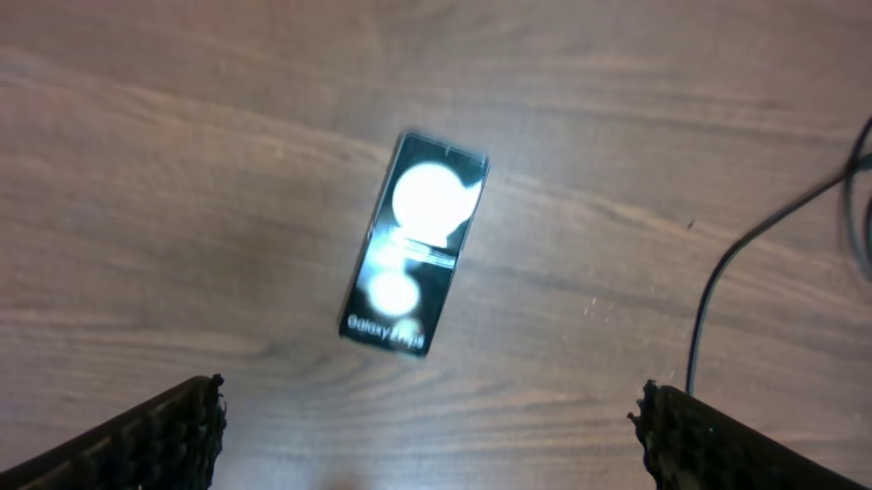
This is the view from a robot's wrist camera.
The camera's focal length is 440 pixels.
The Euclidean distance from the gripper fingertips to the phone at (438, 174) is twenty-five centimetres.
